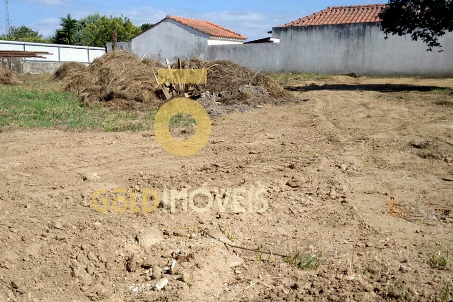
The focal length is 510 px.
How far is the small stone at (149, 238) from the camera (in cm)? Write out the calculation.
Opposite edges: (136, 237), (162, 237)
Actual size ~ 23.5 cm
Size in the image = 162 - 136 = 26 px
Distance = focal length * actual size / size in the image = 510 * 23.5 / 26 = 461.0 cm
